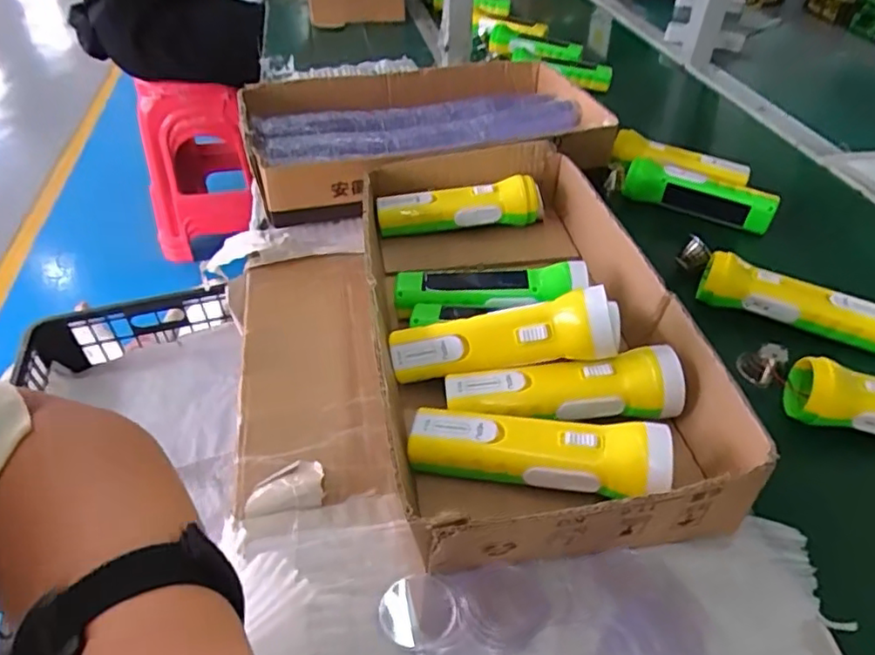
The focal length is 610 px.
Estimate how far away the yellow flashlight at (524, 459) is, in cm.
40.2
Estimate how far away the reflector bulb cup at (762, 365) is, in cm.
51.7
